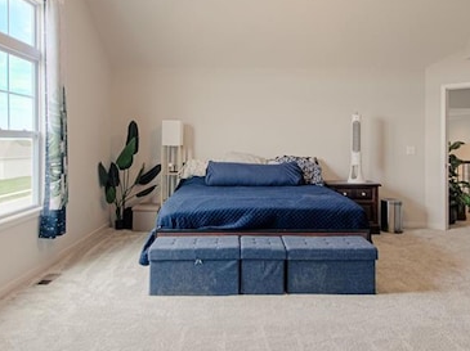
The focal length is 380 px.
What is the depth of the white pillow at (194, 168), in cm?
515.6
